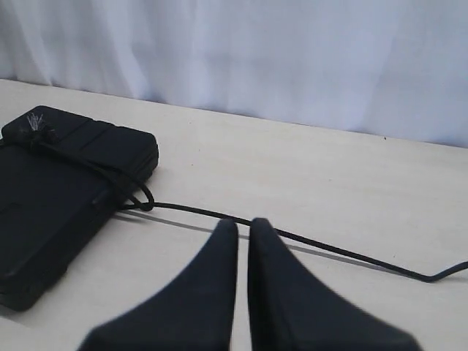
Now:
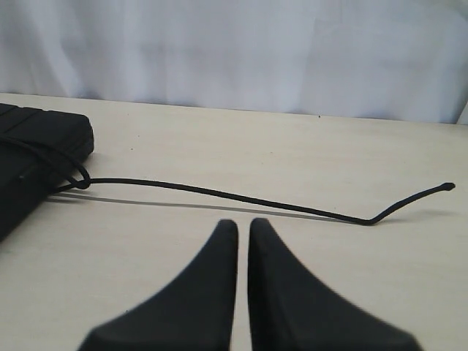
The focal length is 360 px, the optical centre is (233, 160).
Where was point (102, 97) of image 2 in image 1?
[166, 101]
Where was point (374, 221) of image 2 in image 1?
[436, 279]
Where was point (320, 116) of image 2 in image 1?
[386, 138]
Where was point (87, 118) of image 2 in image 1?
[153, 137]
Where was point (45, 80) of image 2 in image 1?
[115, 81]
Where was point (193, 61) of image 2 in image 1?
[257, 72]
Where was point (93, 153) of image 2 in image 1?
[156, 168]
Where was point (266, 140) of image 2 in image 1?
[326, 163]
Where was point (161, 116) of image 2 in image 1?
[221, 126]
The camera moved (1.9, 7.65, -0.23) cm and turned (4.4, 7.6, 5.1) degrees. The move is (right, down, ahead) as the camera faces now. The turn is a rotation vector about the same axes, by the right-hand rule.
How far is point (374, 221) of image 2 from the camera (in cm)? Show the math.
In image 1: (436, 279)
Lens distortion: small
With the camera's turn undone = (436, 279) rotated by (-4.4, -7.6, -5.1) degrees = (392, 286)
Disparity in y = 286 − 221 = 65 px
Pixels from centre = 286 − 160 = 126 px
Depth = (focal length × move down − pixels from centre × move ahead) / disparity = (360 × 7.65 − 126 × (-0.23)) / 65 = (2754 − (-28.98)) / 65 = 2782.98 / 65 = 42.8 cm
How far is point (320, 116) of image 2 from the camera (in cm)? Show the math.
In image 1: (386, 138)
Lens distortion: small
With the camera's turn undone = (386, 138) rotated by (-4.4, -7.6, -5.1) degrees = (331, 155)
Disparity in y = 155 − 116 = 39 px
Pixels from centre = 155 − 160 = -5 px
Depth = (focal length × move down − pixels from centre × move ahead) / disparity = (360 × 7.65 − (-5) × (-0.23)) / 39 = (2754 − 1.15) / 39 = 2752.85 / 39 = 70.6 cm
